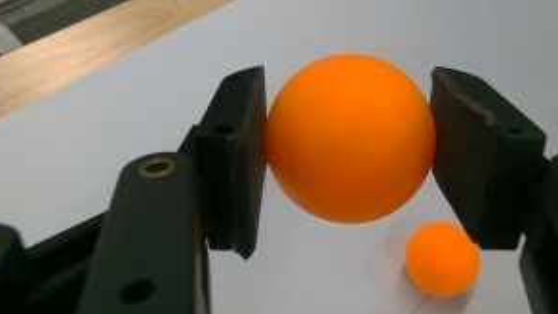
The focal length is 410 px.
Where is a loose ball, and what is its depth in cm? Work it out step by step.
Location: (442, 257)
Edge pixels: (414, 233), (469, 288)
Apparent size = √((469 - 414)² + (288 - 233)²) = 78 px
Actual size ≈ 3.9 cm
Distance = focal length · actual size / apparent size = 410 · 3.9 / 78 = 20.5 cm
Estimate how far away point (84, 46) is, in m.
0.391
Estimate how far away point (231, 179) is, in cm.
8.3
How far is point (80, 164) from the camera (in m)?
0.280
